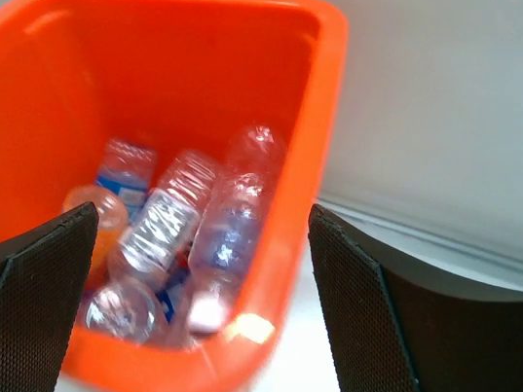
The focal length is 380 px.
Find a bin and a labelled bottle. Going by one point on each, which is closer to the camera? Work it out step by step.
Bin: at (79, 63), depth ≈ 39.4 cm
Labelled bottle: at (127, 167), depth ≈ 43.9 cm
Compare the depths: 39.4 < 43.9
Closer: bin
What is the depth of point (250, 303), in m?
0.15
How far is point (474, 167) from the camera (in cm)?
46.0
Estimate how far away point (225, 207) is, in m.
0.37
